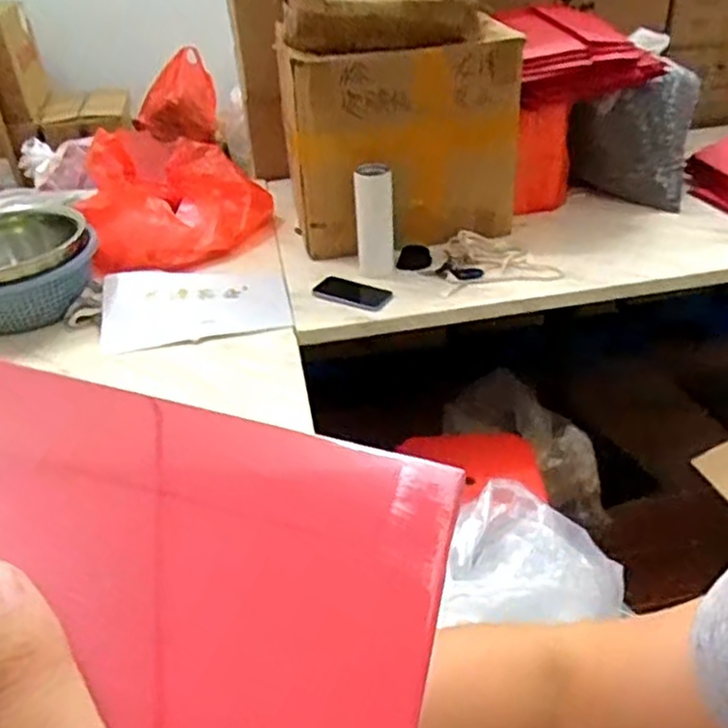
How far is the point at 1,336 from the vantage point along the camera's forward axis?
1.302 metres

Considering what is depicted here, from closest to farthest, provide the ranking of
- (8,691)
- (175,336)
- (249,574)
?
(8,691) < (249,574) < (175,336)

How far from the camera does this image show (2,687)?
0.114 metres

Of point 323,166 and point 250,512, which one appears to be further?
point 323,166

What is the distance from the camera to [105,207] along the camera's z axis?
137.9 centimetres

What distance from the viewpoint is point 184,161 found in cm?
158.7

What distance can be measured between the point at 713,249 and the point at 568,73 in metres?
0.450

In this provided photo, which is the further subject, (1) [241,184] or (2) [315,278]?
(1) [241,184]

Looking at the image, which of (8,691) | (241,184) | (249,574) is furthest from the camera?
(241,184)

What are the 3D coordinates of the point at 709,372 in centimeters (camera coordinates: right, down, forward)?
(87.4, 2.1, 182.5)

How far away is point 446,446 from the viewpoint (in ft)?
4.215

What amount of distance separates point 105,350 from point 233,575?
1.183 m

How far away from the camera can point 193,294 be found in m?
1.321

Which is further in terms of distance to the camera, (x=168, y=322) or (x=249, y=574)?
(x=168, y=322)

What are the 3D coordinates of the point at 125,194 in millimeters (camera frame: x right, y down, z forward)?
(-457, -324, 1377)

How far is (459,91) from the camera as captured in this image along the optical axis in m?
1.283

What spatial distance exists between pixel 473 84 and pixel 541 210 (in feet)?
1.240

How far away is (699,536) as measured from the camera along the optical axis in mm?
1653

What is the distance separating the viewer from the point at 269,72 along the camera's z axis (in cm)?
163.2

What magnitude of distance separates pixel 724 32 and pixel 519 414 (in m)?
1.218

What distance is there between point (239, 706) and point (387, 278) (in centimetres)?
123.7

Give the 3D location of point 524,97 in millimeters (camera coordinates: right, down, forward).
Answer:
(312, -518, 1398)

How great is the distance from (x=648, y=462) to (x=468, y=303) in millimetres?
949
